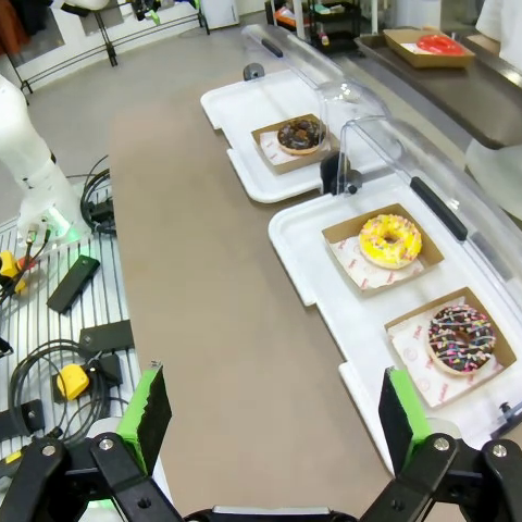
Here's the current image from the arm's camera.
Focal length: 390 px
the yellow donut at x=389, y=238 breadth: 9.3 cm.
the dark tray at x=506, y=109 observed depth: 47.7 cm.
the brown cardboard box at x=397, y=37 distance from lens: 58.2 cm.
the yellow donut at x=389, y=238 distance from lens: 57.4 cm.
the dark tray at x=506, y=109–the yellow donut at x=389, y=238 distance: 28.0 cm.
